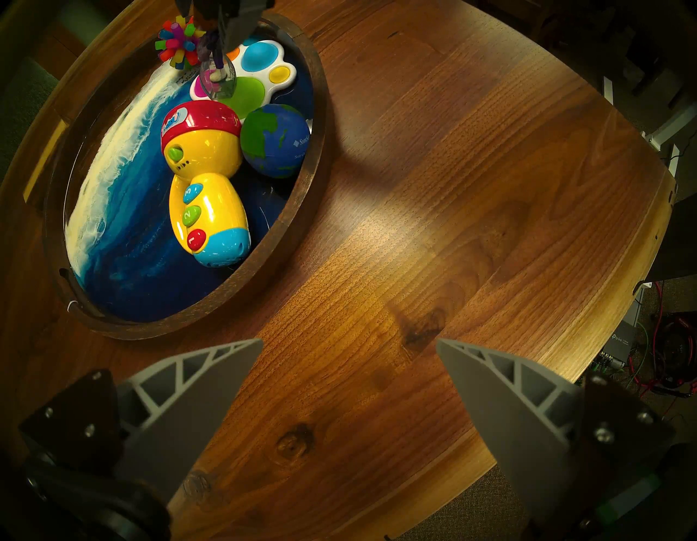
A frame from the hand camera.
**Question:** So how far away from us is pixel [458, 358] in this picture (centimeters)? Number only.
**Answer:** 9.2

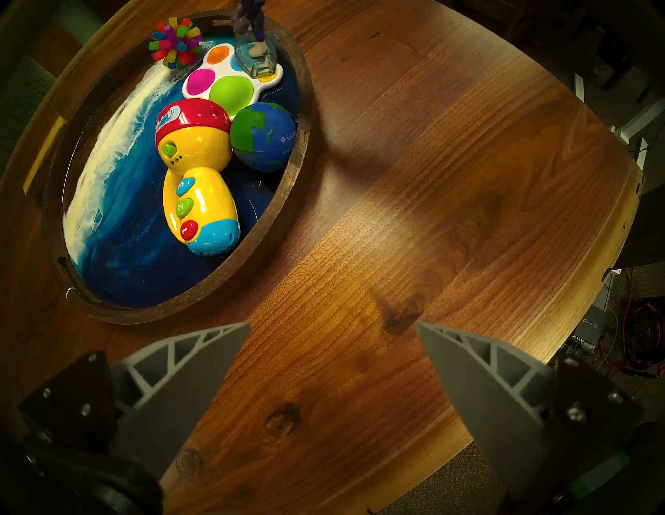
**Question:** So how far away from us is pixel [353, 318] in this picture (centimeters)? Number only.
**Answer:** 25.2

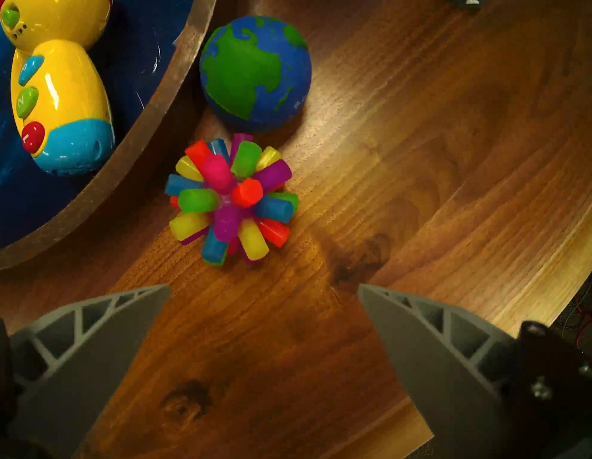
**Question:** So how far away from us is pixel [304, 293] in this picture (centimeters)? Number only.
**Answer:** 20.2

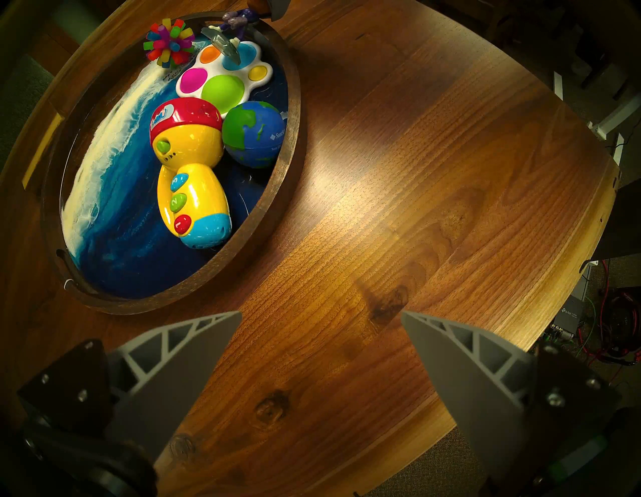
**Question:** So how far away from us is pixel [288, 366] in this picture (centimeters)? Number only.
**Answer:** 25.1

